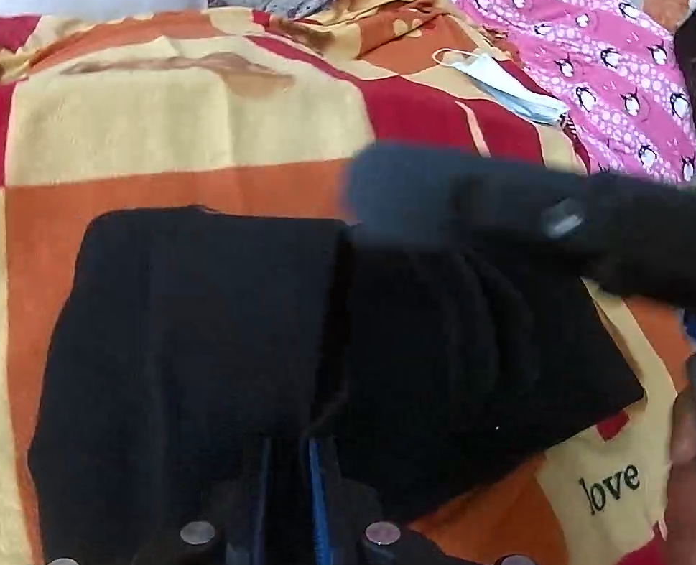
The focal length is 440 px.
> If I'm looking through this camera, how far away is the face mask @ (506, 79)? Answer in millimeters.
~583 millimetres
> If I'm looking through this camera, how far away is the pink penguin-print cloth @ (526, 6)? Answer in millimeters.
~848 millimetres
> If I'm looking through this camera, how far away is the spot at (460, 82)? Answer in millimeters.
~569 millimetres
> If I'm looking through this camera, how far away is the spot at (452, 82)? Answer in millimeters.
~576 millimetres
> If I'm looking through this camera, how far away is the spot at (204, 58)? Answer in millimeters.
~360 millimetres
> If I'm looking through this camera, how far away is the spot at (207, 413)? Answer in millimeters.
~112 millimetres
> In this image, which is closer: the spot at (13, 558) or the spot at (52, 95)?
the spot at (13, 558)
